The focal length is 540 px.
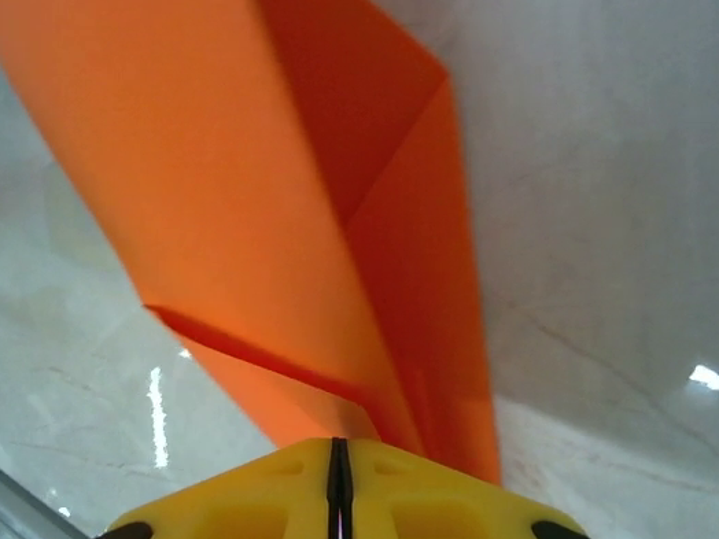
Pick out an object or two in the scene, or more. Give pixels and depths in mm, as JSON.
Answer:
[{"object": "paper", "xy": [243, 165], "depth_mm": 105}]

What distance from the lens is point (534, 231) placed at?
0.089m

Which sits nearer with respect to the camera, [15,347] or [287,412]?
[287,412]

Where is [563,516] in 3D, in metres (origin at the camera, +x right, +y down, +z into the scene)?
(0.024, 0.029, 0.065)

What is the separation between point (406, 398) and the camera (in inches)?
4.40

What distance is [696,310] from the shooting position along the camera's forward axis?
8.3 cm

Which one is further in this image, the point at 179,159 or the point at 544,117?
the point at 179,159

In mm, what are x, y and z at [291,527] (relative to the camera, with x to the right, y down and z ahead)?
(-8, 30, 62)

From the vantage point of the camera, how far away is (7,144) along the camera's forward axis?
0.150 metres

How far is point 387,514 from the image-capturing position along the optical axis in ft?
0.213

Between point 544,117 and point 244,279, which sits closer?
point 544,117

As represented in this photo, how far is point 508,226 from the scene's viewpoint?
91 mm

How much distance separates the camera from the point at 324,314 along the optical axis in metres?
0.113

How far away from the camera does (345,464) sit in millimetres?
80

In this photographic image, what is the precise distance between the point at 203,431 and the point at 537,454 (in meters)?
0.096

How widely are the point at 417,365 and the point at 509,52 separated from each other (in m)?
0.059

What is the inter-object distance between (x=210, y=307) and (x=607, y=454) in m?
0.090

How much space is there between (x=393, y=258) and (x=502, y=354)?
1.05 inches
